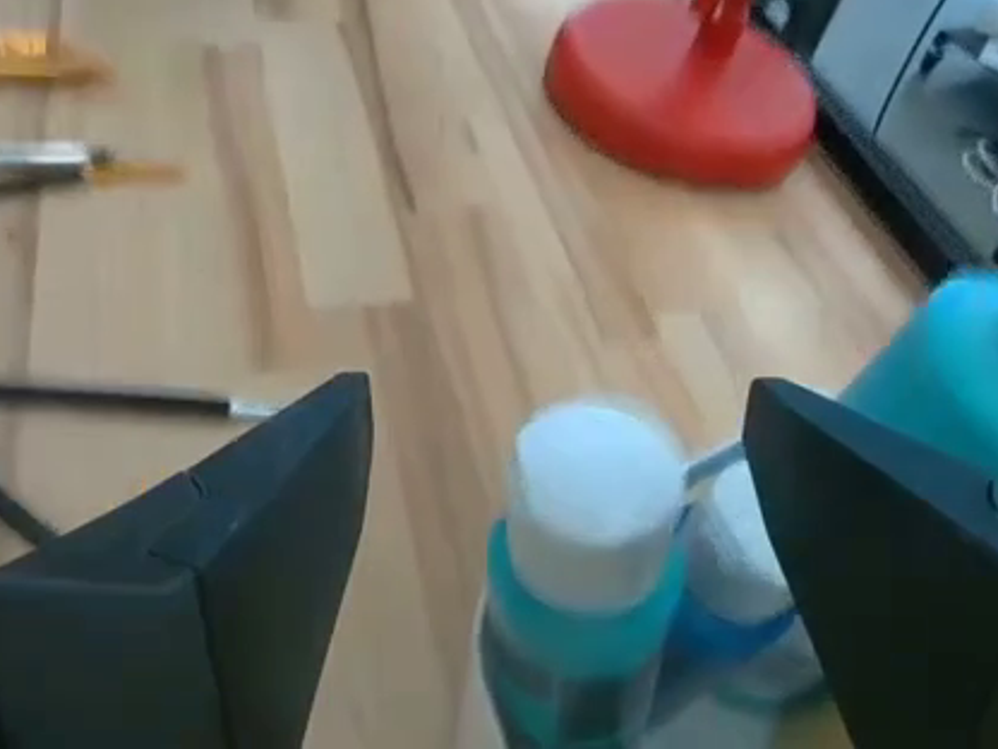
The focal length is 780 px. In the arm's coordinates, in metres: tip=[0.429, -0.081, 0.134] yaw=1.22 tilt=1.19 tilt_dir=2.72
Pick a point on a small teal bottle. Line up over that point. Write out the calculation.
Small teal bottle: pixel (584, 560)
Where the gripper would land: (560, 488)
Offset right in the image ≈ 0.004 m
Offset up in the image ≈ -0.008 m
Image right, in the arm's axes = (cos(yaw), sin(yaw)) = (cos(1.22), sin(1.22)) = (0.344, 0.939)
Image up, in the arm's axes = (-sin(yaw), cos(yaw)) = (-0.939, 0.344)
Move = offset right × image right + offset up × image up = 0.004 × (0.344, 0.939) + (-0.008) × (-0.939, 0.344) = (0.009, 0.001) m
Goal = tip + move = (0.429, -0.081) + (0.009, 0.001) = (0.438, -0.080) m
Length of the move = √(0.009² + 0.001²) = 0.009 m
Lined up already (within 0.02 m)? 0.009 < 0.02, so yes
